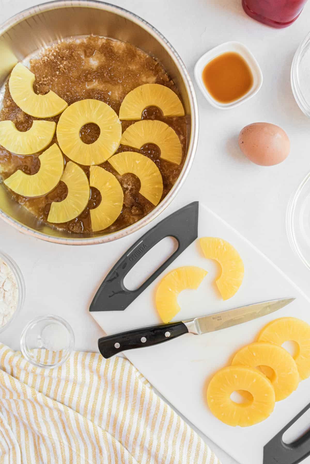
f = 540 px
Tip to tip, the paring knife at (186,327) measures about 0.218 m.
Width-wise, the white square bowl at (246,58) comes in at 0.072 m.
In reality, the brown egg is 0.044 m wide.
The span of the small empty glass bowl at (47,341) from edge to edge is 0.061 m.
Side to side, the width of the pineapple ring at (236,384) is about 0.074 m.
